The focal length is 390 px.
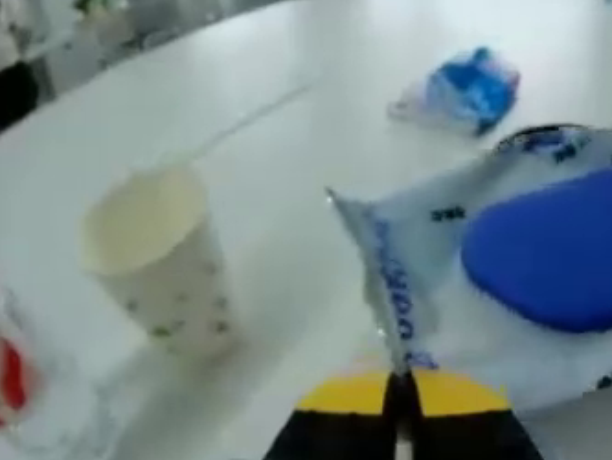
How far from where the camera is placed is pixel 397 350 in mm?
123

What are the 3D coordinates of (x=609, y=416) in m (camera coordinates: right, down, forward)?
(0.127, 0.088, 0.119)

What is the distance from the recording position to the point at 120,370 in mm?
194

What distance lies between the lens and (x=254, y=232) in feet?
0.861

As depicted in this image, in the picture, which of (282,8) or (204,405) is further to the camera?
(282,8)

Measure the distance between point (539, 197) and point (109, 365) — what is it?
0.244 meters

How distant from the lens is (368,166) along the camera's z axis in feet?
0.978

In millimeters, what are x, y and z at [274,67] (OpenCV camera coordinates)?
(-54, -234, 536)

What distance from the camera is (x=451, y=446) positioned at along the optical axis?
0.069m

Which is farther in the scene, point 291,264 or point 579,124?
point 579,124

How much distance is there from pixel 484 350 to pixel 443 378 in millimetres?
35

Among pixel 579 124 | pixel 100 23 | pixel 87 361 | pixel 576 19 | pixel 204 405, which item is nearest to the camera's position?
pixel 204 405

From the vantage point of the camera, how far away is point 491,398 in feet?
0.271

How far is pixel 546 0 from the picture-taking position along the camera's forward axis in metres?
0.892

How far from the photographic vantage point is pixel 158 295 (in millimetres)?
150

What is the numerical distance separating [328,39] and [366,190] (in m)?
0.454

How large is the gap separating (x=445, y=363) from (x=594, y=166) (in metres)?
0.133

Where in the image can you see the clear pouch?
(532, 271)
